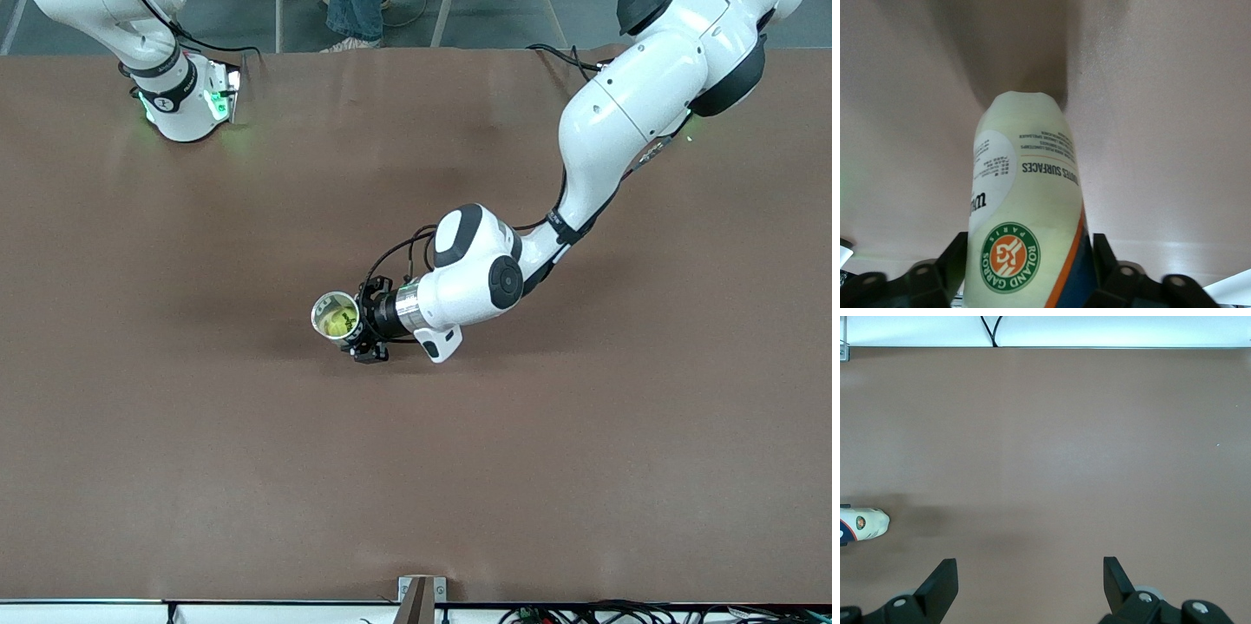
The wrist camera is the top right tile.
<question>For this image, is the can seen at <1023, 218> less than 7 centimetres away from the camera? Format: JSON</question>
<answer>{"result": false}</answer>
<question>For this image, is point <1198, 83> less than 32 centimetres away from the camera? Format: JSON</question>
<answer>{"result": true}</answer>
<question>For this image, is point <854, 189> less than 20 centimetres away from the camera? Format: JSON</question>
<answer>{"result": false}</answer>
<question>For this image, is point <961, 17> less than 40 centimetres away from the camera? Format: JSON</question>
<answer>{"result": true}</answer>
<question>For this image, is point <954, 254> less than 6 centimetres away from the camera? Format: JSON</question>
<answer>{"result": false}</answer>
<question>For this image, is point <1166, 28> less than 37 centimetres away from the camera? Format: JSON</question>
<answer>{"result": true}</answer>
